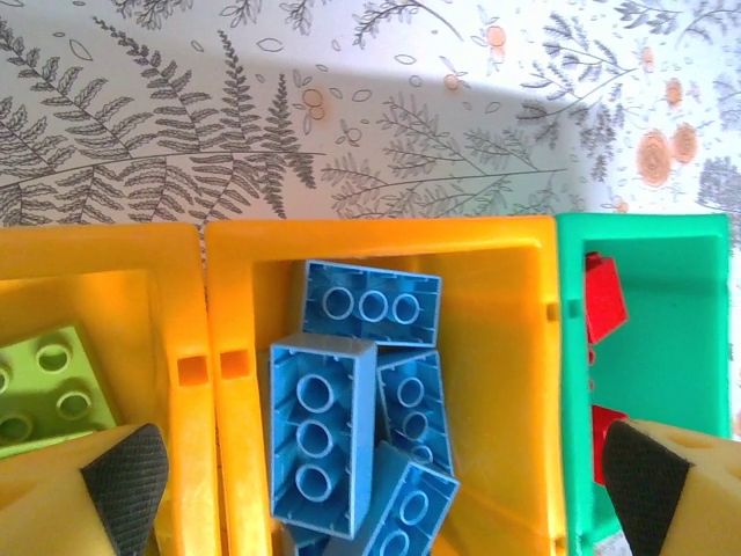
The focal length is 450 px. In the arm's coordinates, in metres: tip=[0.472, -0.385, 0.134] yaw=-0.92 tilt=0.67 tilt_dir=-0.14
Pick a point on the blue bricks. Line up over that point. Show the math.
Blue bricks: at (324, 436)
Going straight down, the gripper lands at: (280, 380)
Offset right in the picture ≈ 0.013 m
Offset up in the picture ≈ -0.019 m
Picture right, in the arm's axes = (cos(yaw), sin(yaw)) = (cos(-0.92), sin(-0.92)) = (0.606, -0.796)
Picture up, in the arm's axes = (-sin(yaw), cos(yaw)) = (0.796, 0.606)
Move = offset right × picture right + offset up × picture up = 0.013 × (0.606, -0.796) + (-0.019) × (0.796, 0.606) = (-0.007, -0.022) m
Goal = tip + move = (0.472, -0.385) + (-0.007, -0.022) = (0.465, -0.407) m
Distance to move = √((-0.007)² + (-0.022)²) = 0.023 m
Lined up to begin with (within 0.02 m)? 0.023 ≥ 0.02, so no
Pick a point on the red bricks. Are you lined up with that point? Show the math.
Red bricks: at (603, 294)
Going straight down, the gripper lands at: (280, 380)
Offset right in the picture ≈ 0.179 m
Offset up in the picture ≈ 0.025 m
Picture right, in the arm's axes = (cos(yaw), sin(yaw)) = (cos(-0.92), sin(-0.92)) = (0.606, -0.796)
Picture up, in the arm's axes = (-sin(yaw), cos(yaw)) = (0.796, 0.606)
Move = offset right × picture right + offset up × picture up = 0.179 × (0.606, -0.796) + 0.025 × (0.796, 0.606) = (0.128, -0.127) m
Goal = tip + move = (0.472, -0.385) + (0.128, -0.127) = (0.600, -0.512) m
Distance to move = √(0.128² + (-0.127)²) = 0.180 m
Lined up (within 0.02 m)? 0.180 ≥ 0.02, so no
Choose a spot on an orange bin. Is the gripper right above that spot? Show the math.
Orange bin: at (98, 250)
Going straight down, the gripper lands at: (280, 380)
Offset right in the picture ≈ -0.052 m
Offset up in the picture ≈ 0.042 m
Picture right, in the arm's axes = (cos(yaw), sin(yaw)) = (cos(-0.92), sin(-0.92)) = (0.606, -0.796)
Picture up, in the arm's axes = (-sin(yaw), cos(yaw)) = (0.796, 0.606)
Move = offset right × picture right + offset up × picture up = -0.052 × (0.606, -0.796) + 0.042 × (0.796, 0.606) = (0.002, 0.067) m
Goal = tip + move = (0.472, -0.385) + (0.002, 0.067) = (0.474, -0.318) m
Distance to move = √(0.002² + 0.067²) = 0.067 m
Lined up (within 0.02 m)? 0.067 ≥ 0.02, so no
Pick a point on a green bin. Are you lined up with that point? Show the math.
Green bin: at (648, 226)
Going straight down, the gripper lands at: (280, 380)
Offset right in the picture ≈ 0.145 m
Offset up in the picture ≈ 0.055 m
Picture right, in the arm's axes = (cos(yaw), sin(yaw)) = (cos(-0.92), sin(-0.92)) = (0.606, -0.796)
Picture up, in the arm's axes = (-sin(yaw), cos(yaw)) = (0.796, 0.606)
Move = offset right × picture right + offset up × picture up = 0.145 × (0.606, -0.796) + 0.055 × (0.796, 0.606) = (0.132, -0.082) m
Goal = tip + move = (0.472, -0.385) + (0.132, -0.082) = (0.604, -0.467) m
Distance to move = √(0.132² + (-0.082)²) = 0.155 m
Lined up (within 0.02 m)? 0.155 ≥ 0.02, so no
